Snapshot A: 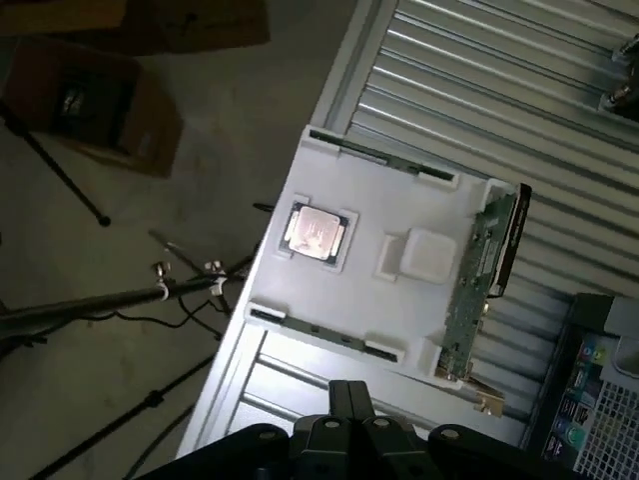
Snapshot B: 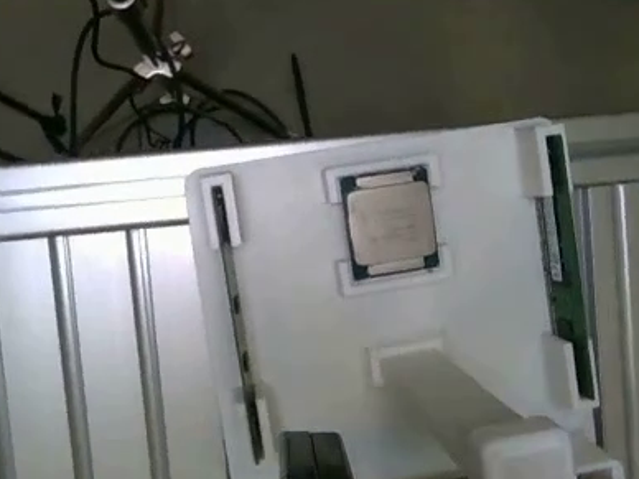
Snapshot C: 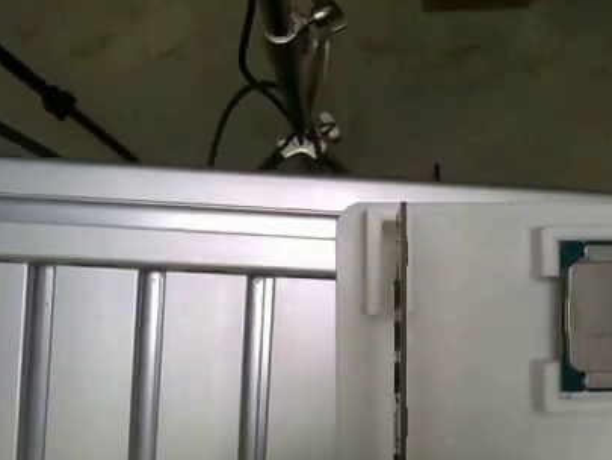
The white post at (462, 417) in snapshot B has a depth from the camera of 239 mm.
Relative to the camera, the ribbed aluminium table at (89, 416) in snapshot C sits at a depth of 214 mm.
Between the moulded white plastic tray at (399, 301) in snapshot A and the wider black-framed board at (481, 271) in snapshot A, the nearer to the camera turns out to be the wider black-framed board.
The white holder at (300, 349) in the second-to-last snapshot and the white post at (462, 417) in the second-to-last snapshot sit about 113 mm from each other.
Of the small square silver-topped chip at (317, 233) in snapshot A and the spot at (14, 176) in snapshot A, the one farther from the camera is the spot at (14, 176) in snapshot A.
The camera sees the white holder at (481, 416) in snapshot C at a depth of 201 mm.
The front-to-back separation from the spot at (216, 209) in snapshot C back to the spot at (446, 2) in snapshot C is 871 mm.
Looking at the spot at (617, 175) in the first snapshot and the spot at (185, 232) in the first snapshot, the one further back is the spot at (185, 232) in the first snapshot.
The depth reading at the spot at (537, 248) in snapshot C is 203 mm.
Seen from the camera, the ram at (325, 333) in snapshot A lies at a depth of 351 mm.
